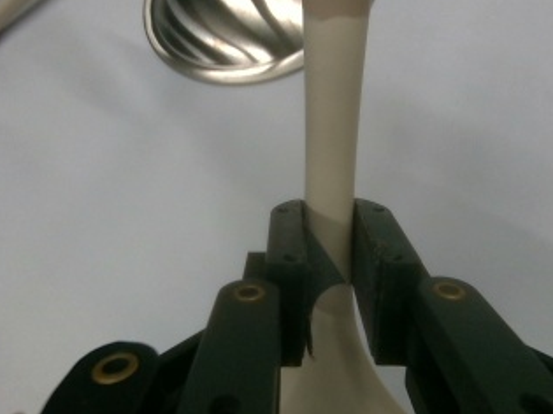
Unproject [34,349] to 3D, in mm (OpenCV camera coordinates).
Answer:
(-121, 72, 196)

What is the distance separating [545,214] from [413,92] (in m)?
0.082

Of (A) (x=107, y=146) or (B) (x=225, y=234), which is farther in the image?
(A) (x=107, y=146)

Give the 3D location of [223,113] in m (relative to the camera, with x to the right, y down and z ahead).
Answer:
(-0.029, -0.052, 0.210)

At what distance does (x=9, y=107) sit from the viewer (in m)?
0.252

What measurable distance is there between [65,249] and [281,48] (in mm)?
160

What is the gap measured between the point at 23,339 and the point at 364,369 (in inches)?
7.08

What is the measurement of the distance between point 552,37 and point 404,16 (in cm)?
7.2

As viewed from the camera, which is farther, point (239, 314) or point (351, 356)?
point (351, 356)

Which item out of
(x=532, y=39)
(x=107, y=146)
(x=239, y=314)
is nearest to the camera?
(x=239, y=314)

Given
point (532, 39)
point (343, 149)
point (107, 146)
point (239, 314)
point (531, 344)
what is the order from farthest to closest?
point (107, 146), point (532, 39), point (531, 344), point (343, 149), point (239, 314)

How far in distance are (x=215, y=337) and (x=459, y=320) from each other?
0.128 feet

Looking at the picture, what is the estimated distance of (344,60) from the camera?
7.9 centimetres

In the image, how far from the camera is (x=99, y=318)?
192 millimetres

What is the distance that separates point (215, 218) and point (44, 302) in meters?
0.100

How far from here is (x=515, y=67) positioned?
7.00 inches

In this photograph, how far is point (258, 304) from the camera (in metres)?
0.067

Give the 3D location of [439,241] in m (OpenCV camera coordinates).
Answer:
(0.071, 0.015, 0.162)

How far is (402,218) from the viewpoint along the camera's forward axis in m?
0.169

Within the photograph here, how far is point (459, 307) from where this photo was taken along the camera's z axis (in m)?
0.063

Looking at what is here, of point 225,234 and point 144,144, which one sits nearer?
point 225,234

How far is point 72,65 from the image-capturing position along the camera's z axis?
25.0 centimetres

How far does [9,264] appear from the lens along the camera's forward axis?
21.5 cm
